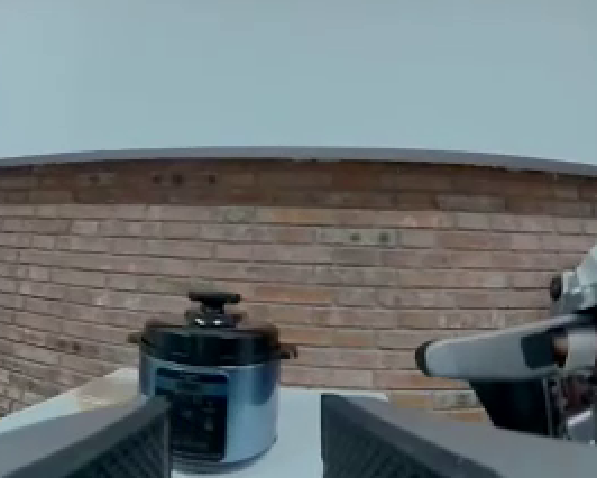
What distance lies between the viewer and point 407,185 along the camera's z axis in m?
1.032

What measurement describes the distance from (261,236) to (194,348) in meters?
0.578

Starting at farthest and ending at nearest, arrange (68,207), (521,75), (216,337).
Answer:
(68,207) > (521,75) > (216,337)

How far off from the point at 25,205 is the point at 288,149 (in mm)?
1028

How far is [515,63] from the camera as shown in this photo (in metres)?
0.944

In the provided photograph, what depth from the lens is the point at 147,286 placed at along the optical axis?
99.6 centimetres

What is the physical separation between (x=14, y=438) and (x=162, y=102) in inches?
41.79

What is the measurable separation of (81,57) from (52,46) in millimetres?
192

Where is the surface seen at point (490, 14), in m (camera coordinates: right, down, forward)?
(0.680, -0.758, 0.974)

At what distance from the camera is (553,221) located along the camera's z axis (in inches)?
39.82

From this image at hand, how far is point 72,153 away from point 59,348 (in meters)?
0.676

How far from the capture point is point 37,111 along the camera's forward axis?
957 mm

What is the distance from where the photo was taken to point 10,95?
3.192 feet

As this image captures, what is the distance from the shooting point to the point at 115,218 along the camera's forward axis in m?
1.032

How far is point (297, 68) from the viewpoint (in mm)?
948

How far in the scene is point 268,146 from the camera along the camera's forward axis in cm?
92.5

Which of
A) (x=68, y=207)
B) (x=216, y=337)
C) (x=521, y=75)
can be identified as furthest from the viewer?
(x=68, y=207)

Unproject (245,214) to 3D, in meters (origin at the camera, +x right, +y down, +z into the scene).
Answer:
(-0.161, -0.076, 1.025)

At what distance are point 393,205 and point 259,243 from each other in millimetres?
425

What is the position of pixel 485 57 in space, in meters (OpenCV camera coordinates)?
(0.609, -0.569, 0.948)

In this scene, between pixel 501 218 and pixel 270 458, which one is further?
pixel 501 218

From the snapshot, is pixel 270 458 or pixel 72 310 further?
pixel 72 310
